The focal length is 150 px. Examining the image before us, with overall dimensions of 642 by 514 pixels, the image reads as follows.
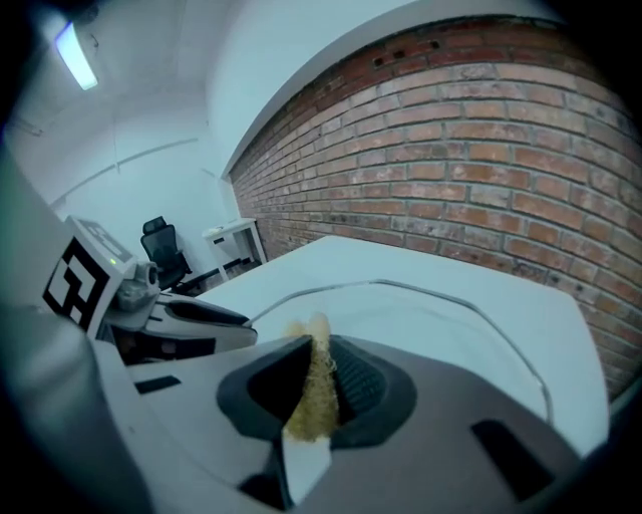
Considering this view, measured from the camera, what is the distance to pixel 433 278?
0.27 metres

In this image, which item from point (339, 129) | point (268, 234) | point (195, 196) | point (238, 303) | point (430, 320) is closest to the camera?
point (430, 320)

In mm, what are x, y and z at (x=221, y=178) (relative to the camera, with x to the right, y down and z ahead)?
(-1419, -1136, 1741)

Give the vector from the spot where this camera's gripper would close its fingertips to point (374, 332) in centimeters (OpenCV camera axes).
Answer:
(7.9, 4.9, 8.7)

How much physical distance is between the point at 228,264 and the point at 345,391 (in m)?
2.63

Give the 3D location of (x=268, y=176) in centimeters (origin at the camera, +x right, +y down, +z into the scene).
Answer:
(-41.1, -62.9, 102.6)

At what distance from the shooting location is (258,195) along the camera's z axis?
1.29 metres

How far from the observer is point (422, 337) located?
16.8 centimetres

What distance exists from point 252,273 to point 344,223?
45.6cm

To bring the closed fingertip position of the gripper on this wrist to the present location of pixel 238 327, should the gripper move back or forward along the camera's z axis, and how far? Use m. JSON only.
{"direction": "forward", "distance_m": 0.023}

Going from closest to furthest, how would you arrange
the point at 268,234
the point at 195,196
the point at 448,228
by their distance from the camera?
the point at 448,228, the point at 268,234, the point at 195,196

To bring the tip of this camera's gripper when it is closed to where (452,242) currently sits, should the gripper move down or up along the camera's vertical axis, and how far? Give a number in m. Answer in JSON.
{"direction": "up", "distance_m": 0.105}

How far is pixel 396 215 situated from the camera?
48.7 cm

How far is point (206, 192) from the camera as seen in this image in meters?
1.74

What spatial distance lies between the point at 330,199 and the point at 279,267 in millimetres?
437

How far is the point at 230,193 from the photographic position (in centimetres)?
191.4

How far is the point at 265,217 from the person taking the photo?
1.34 meters

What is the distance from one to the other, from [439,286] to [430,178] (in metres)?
0.32

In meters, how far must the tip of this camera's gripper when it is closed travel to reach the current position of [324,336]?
0.01

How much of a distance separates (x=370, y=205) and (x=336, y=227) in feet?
0.72

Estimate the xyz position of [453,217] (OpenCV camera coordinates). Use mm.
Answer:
(381, -122, 352)

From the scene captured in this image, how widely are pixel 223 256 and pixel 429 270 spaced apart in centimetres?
258.1

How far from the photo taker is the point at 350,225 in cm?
65.8

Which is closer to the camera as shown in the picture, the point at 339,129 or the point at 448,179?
the point at 448,179

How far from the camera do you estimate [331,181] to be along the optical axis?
636mm

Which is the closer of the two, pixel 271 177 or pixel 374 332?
pixel 374 332

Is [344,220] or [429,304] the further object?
[344,220]
